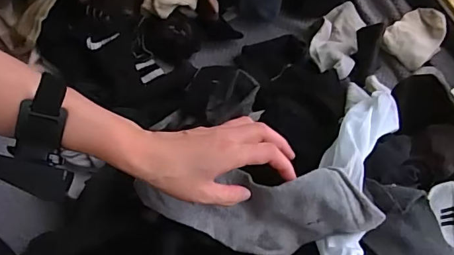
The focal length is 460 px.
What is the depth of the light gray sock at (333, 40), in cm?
68.3
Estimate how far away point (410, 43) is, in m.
0.686
